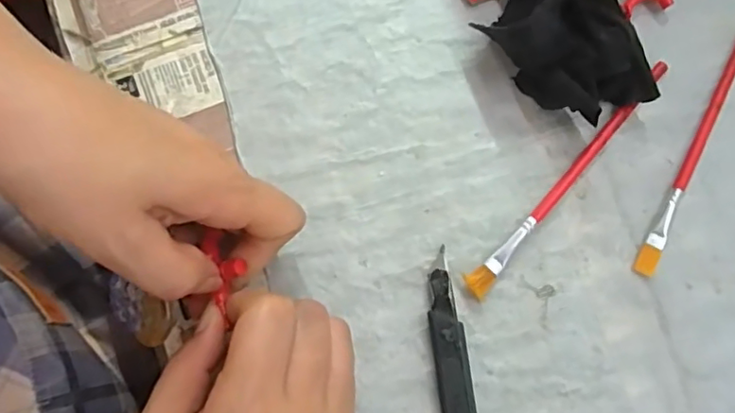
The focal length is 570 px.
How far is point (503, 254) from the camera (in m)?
0.273
